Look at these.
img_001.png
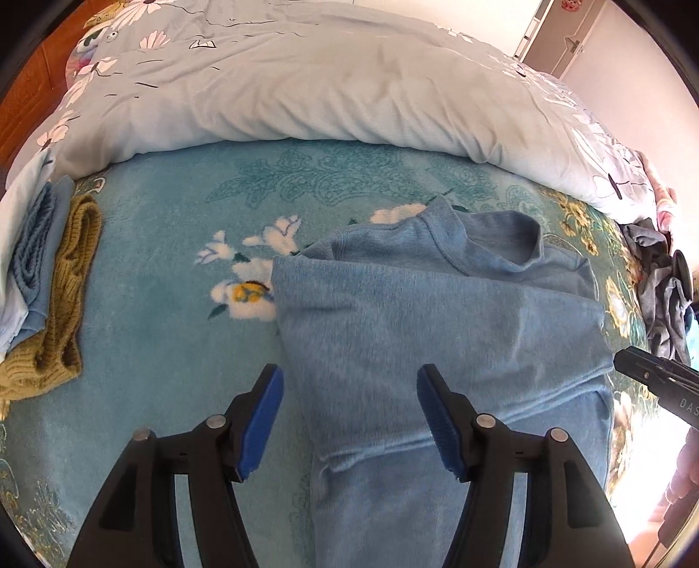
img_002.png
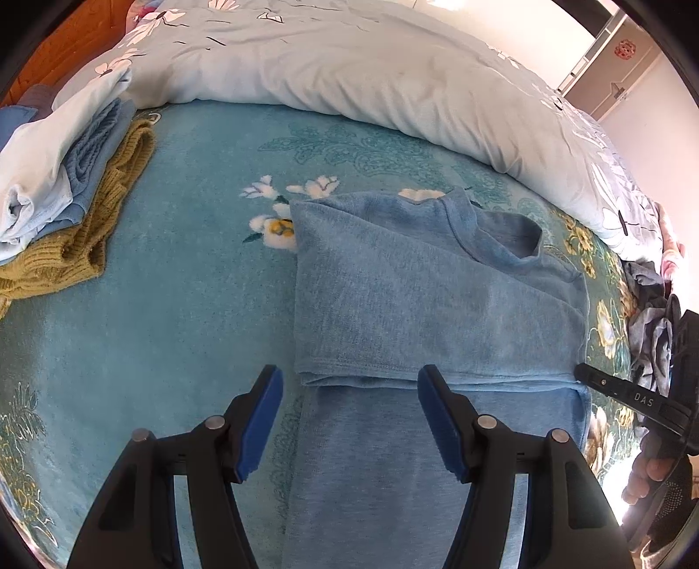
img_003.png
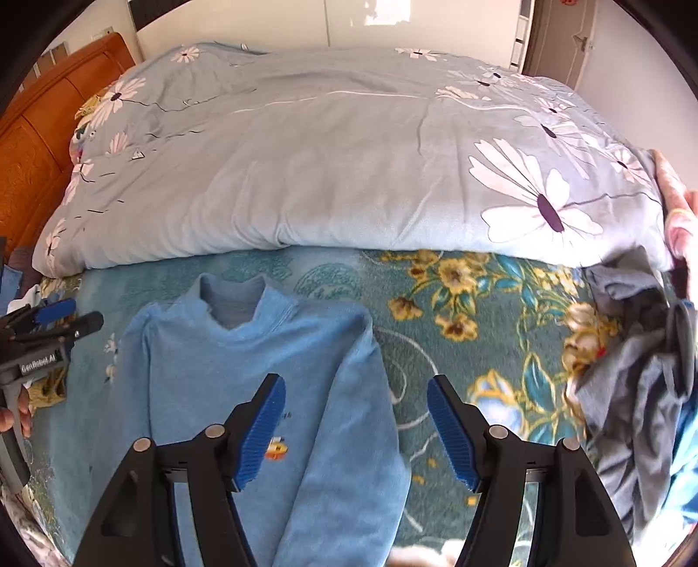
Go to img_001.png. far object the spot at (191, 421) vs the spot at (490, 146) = The spot at (490, 146)
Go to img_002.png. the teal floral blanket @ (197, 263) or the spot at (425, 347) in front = The spot at (425, 347)
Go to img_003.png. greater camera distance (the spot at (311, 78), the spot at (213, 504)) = The spot at (311, 78)
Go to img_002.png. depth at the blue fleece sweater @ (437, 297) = 7.0 inches
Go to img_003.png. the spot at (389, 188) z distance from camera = 10.6 inches
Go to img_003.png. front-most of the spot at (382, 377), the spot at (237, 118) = The spot at (382, 377)
